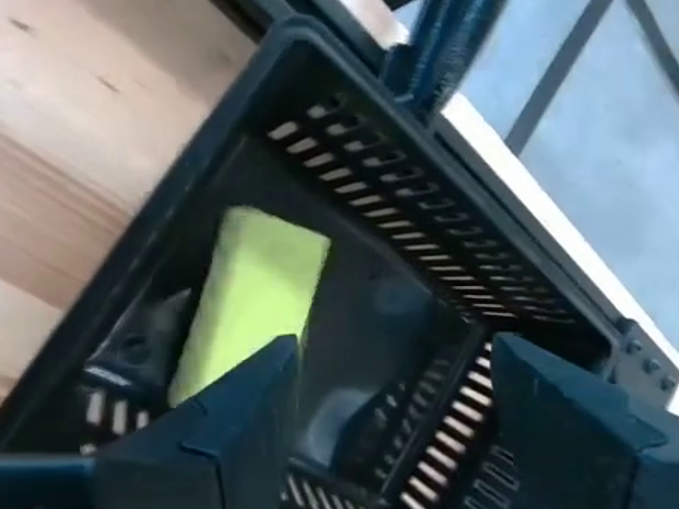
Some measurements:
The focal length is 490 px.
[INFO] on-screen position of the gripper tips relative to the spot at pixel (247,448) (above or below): Above.
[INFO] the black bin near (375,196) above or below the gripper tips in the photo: Above.
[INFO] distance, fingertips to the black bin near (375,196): 6.0 centimeters.
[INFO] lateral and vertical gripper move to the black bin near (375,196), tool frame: Left 0.4 centimeters, up 2.3 centimeters.
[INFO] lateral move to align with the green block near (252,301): Left 4.0 centimeters.
